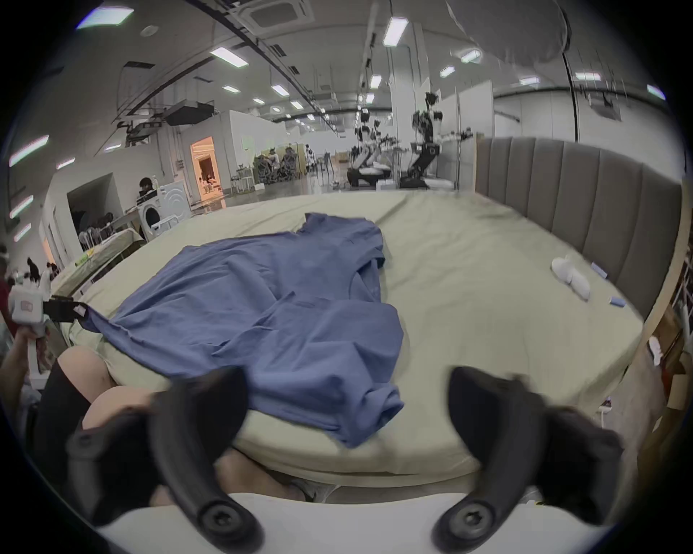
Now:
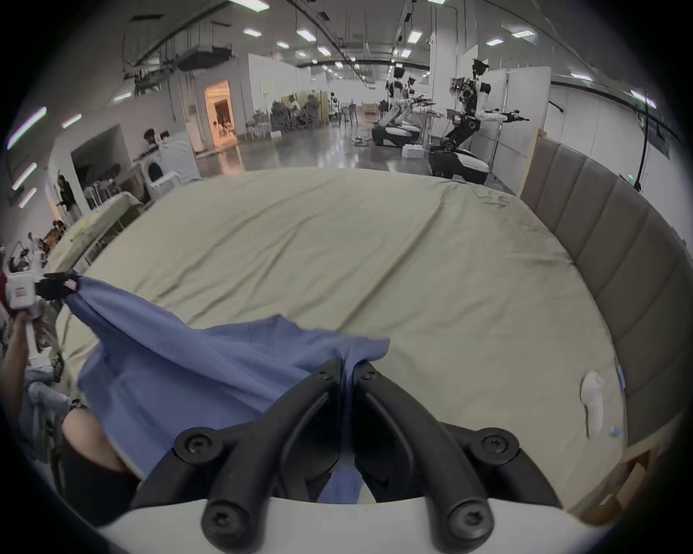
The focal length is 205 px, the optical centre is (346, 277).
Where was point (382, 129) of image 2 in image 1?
[355, 171]
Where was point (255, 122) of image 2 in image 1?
[239, 176]
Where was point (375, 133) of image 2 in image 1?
[350, 176]
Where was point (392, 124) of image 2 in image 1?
[365, 166]
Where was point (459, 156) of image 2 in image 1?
[426, 181]
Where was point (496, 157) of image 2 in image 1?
[460, 176]
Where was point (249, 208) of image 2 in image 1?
[261, 218]
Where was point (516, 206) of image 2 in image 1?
[470, 196]
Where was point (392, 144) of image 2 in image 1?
[366, 183]
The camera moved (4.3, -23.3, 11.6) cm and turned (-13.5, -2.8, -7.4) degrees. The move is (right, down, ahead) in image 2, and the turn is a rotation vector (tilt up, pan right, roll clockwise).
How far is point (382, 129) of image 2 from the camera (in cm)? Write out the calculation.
Same point in image 1: (355, 171)
Lens distortion: too large to triangulate
Depth ≈ 296.2 cm
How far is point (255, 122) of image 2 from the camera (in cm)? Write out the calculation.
Same point in image 1: (239, 176)
Lens distortion: too large to triangulate
Depth ≈ 489.7 cm
